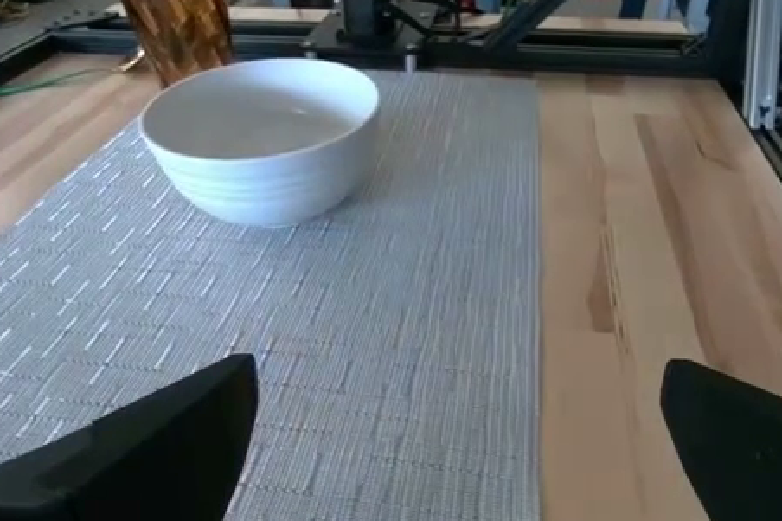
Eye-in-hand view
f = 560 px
lateral offset of the placemat seen at (296, 373) from the gripper fingers (cm)?
=> Left 7.7 centimetres.
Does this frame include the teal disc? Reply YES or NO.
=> NO.
